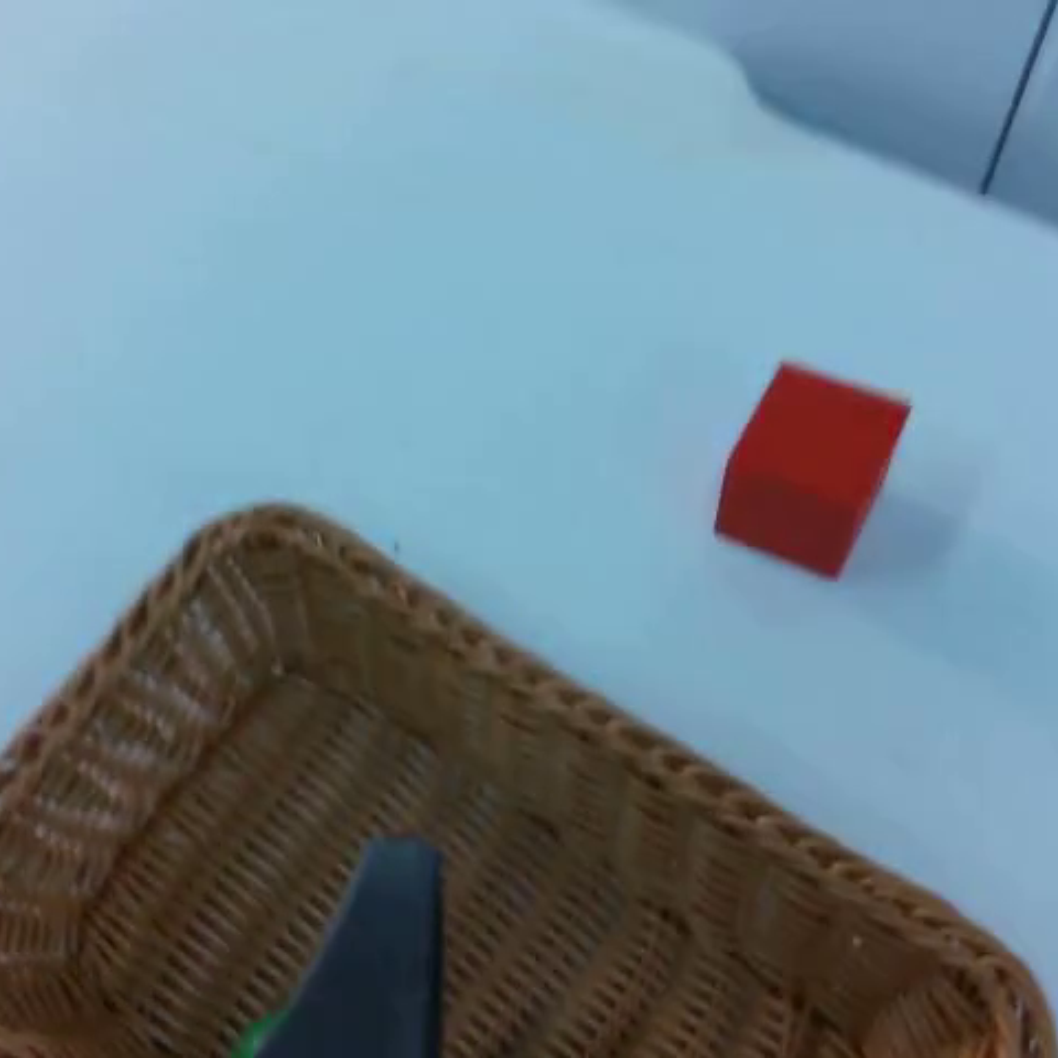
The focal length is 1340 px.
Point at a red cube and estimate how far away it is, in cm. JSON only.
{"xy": [814, 452], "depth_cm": 46.5}
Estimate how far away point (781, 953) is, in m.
0.402
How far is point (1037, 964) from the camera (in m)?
0.420
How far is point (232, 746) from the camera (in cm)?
46.4
